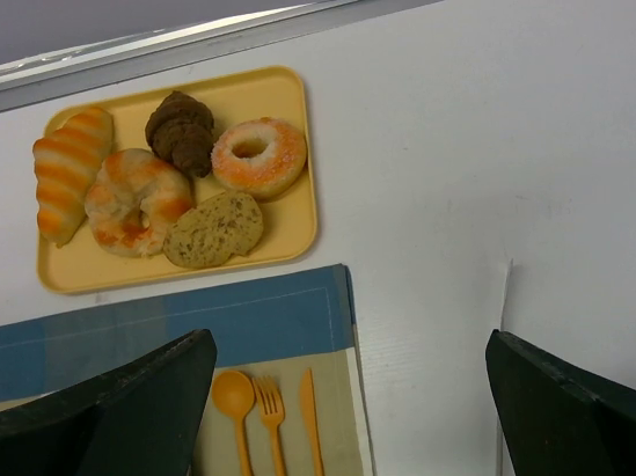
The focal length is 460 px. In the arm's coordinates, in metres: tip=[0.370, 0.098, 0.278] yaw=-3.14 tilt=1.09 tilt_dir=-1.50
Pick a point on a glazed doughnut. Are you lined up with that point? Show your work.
Glazed doughnut: at (260, 156)
Where the gripper would land if lowered straight down: (392, 367)
Offset right in the image ≈ -0.122 m
Offset up in the image ≈ 0.199 m
Image right, in the arm's axes = (cos(yaw), sin(yaw)) = (cos(-3.14), sin(-3.14)) = (-1.000, -0.002)
Image up, in the arm's axes = (-sin(yaw), cos(yaw)) = (0.002, -1.000)
Move = offset right × image right + offset up × image up = -0.122 × (-1.000, -0.002) + 0.199 × (0.002, -1.000) = (0.122, -0.199) m
Goal = tip + move = (0.370, 0.098) + (0.122, -0.199) = (0.492, -0.101) m
Length of the move = √(0.122² + (-0.199)²) = 0.233 m
Lined up (within 0.02 m)? 0.233 ≥ 0.02, so no
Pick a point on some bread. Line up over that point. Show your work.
Bread: at (68, 156)
Where the gripper would land if lowered straight down: (392, 367)
Offset right in the image ≈ -0.324 m
Offset up in the image ≈ 0.212 m
Image right, in the arm's axes = (cos(yaw), sin(yaw)) = (cos(-3.14), sin(-3.14)) = (-1.000, -0.002)
Image up, in the arm's axes = (-sin(yaw), cos(yaw)) = (0.002, -1.000)
Move = offset right × image right + offset up × image up = -0.324 × (-1.000, -0.002) + 0.212 × (0.002, -1.000) = (0.324, -0.211) m
Goal = tip + move = (0.370, 0.098) + (0.324, -0.211) = (0.694, -0.113) m
Length of the move = √(0.324² + (-0.211)²) = 0.387 m
Already lined up (within 0.02 m)? 0.387 ≥ 0.02, so no
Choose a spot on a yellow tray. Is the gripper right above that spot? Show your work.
Yellow tray: at (79, 266)
Where the gripper would land if lowered straight down: (392, 367)
Offset right in the image ≈ -0.329 m
Offset up in the image ≈ 0.105 m
Image right, in the arm's axes = (cos(yaw), sin(yaw)) = (cos(-3.14), sin(-3.14)) = (-1.000, -0.002)
Image up, in the arm's axes = (-sin(yaw), cos(yaw)) = (0.002, -1.000)
Move = offset right × image right + offset up × image up = -0.329 × (-1.000, -0.002) + 0.105 × (0.002, -1.000) = (0.329, -0.104) m
Goal = tip + move = (0.370, 0.098) + (0.329, -0.104) = (0.699, -0.006) m
Length of the move = √(0.329² + (-0.104)²) = 0.345 m
Lined up (within 0.02 m)? 0.345 ≥ 0.02, so no
